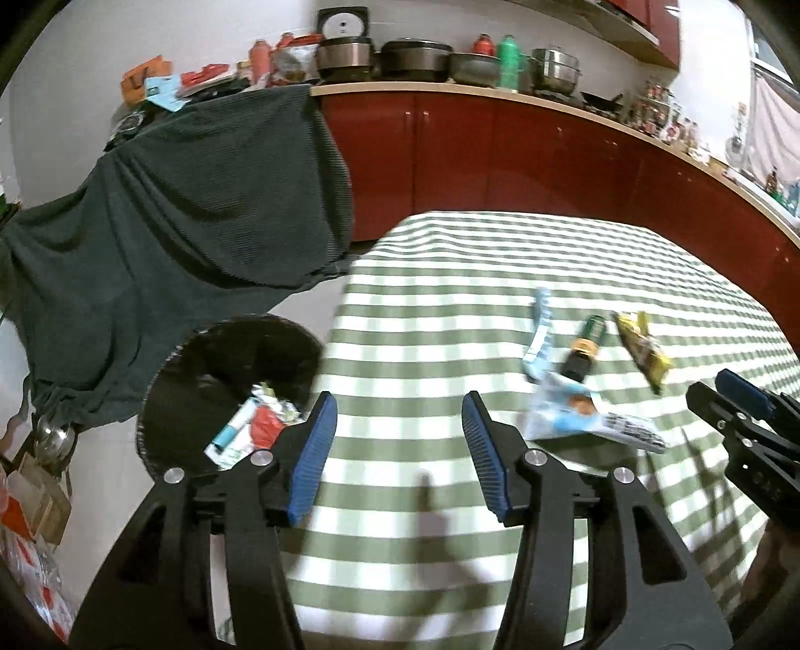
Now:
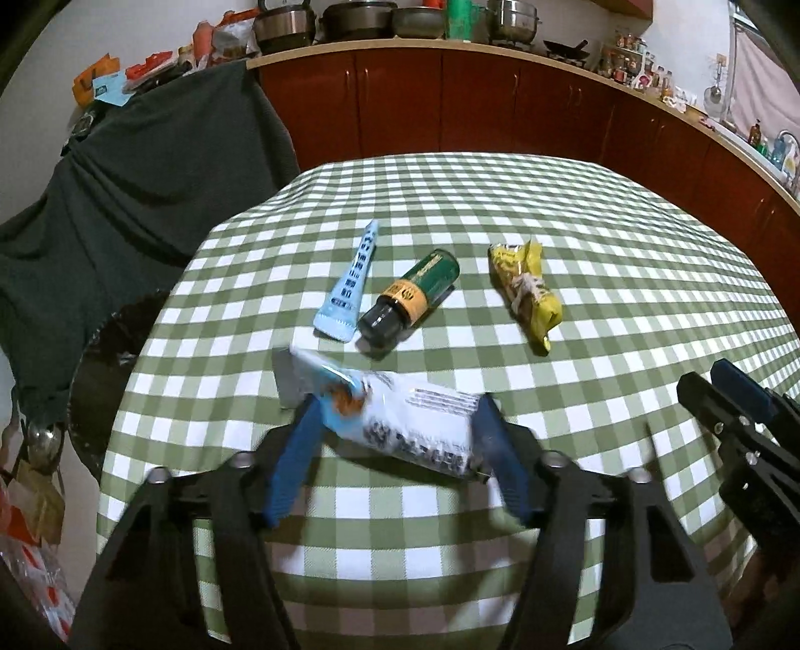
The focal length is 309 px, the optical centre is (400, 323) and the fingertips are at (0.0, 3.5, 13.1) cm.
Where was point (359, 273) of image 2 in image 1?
[549, 331]
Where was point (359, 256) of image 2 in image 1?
[544, 316]
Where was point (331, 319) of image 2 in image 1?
[535, 367]
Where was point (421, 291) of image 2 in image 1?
[597, 348]
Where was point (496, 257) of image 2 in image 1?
[622, 322]
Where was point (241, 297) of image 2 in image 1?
[433, 341]
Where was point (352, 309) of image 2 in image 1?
[547, 360]
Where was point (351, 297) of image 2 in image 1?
[547, 350]
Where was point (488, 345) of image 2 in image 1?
[630, 388]
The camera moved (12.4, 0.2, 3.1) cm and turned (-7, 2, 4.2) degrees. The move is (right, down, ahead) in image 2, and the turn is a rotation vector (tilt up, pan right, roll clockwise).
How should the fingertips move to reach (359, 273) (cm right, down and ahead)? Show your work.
Match in image 1: (549, 331)
Lens distortion: too large to triangulate
Depth ≈ 17.8 cm
Right of the camera = (x - centre x) * depth / focal length = (359 - 400) * 17.8 / 309 = -2.4 cm
Down from the camera = (y - centre y) * depth / focal length = (273 - 323) * 17.8 / 309 = -2.9 cm
From the fingertips = (right, down, depth) - fingertips = (-2.4, -2.9, 17.8) - (0.0, 3.5, 13.1) = (-2.4, -6.4, 4.7) cm
If I closed now, would that point be between the fingertips? no
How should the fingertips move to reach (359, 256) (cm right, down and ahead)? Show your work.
Match in image 1: (544, 316)
Lens distortion: too large to triangulate
Depth ≈ 18.2 cm
Right of the camera = (x - centre x) * depth / focal length = (359 - 400) * 18.2 / 309 = -2.4 cm
Down from the camera = (y - centre y) * depth / focal length = (256 - 323) * 18.2 / 309 = -3.9 cm
From the fingertips = (right, down, depth) - fingertips = (-2.4, -3.9, 18.2) - (0.0, 3.5, 13.1) = (-2.4, -7.4, 5.1) cm
If I closed now, would that point be between the fingertips? no
